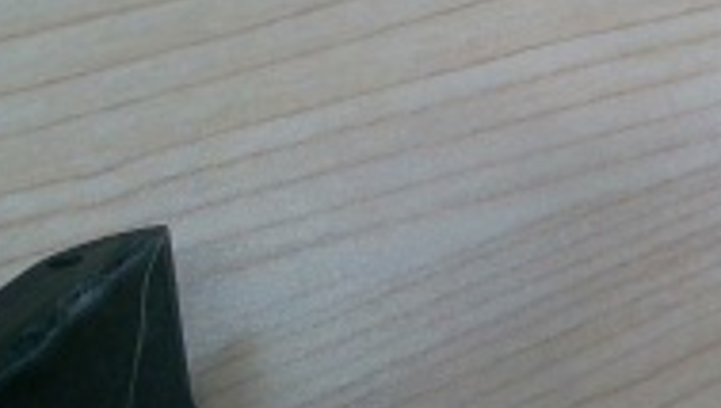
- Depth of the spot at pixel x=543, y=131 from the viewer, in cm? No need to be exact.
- about 11 centimetres
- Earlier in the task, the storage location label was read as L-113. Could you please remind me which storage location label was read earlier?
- Label L-113
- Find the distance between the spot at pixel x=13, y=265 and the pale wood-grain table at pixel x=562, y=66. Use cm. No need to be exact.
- about 8 centimetres
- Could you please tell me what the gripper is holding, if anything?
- No held object can be seen in this view.
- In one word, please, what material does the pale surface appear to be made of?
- Wood
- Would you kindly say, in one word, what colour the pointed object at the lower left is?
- Black
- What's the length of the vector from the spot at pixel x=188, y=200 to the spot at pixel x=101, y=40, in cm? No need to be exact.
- about 3 centimetres
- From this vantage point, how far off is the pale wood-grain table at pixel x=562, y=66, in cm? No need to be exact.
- about 12 centimetres
